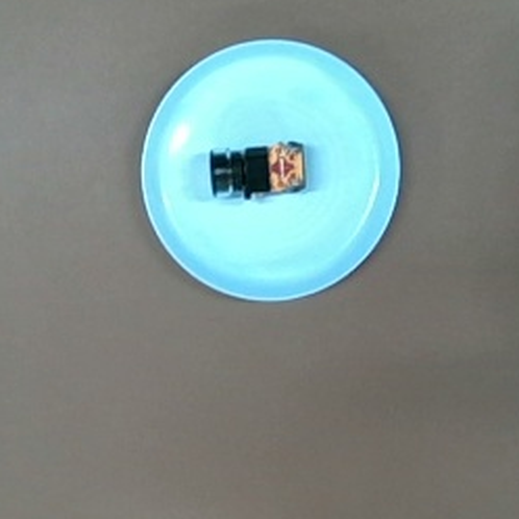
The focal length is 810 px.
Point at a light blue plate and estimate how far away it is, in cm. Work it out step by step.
Position in the image: (272, 249)
Endpoints: (179, 262), (362, 79)
Size in pixels = sqrt((362 - 179)**2 + (262 - 79)**2) = 259 px
Real size ~ 18.5 cm
Depth = focal length * real size / size in pixels = 810 * 18.5 / 259 = 57.9 cm
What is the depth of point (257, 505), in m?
0.641
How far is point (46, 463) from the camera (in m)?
0.642
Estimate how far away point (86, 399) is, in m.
0.632
